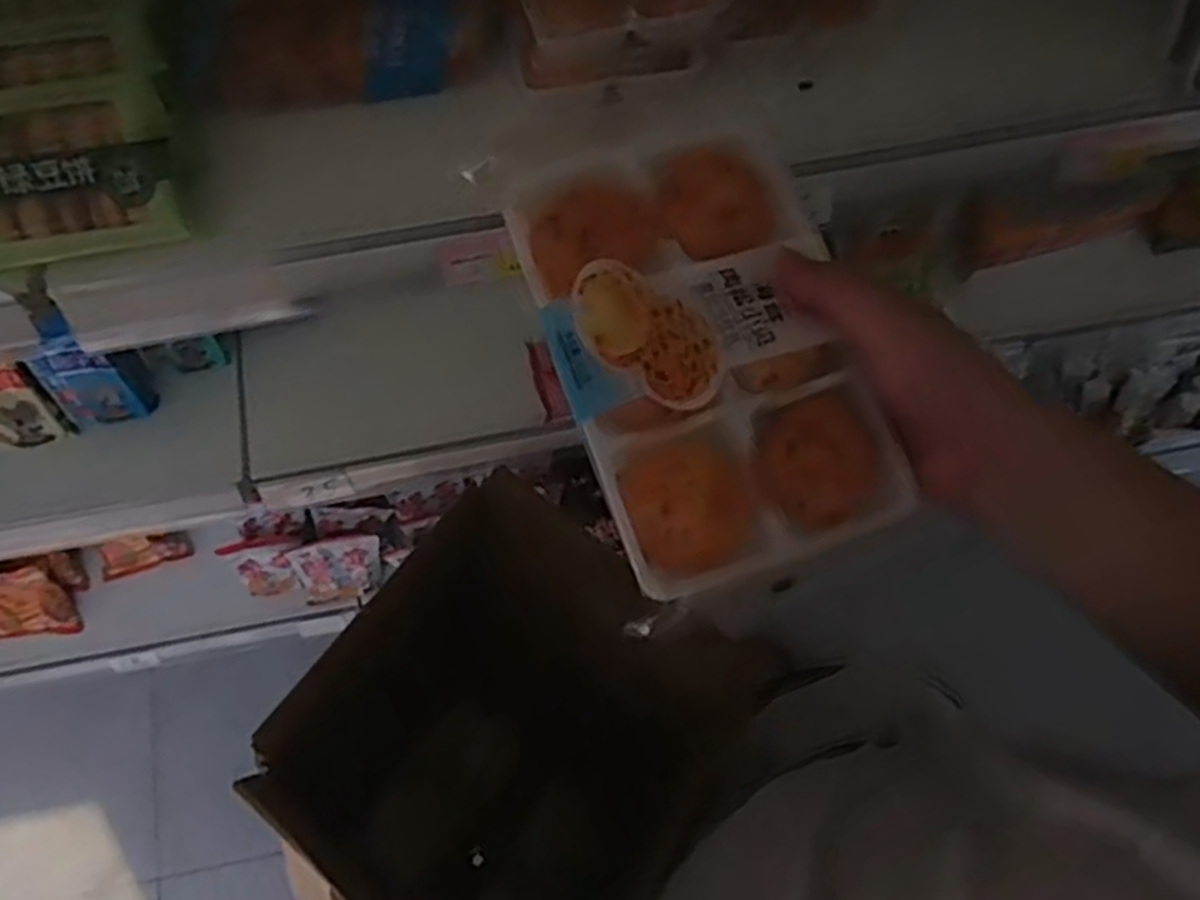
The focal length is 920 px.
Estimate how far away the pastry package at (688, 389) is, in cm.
40.7
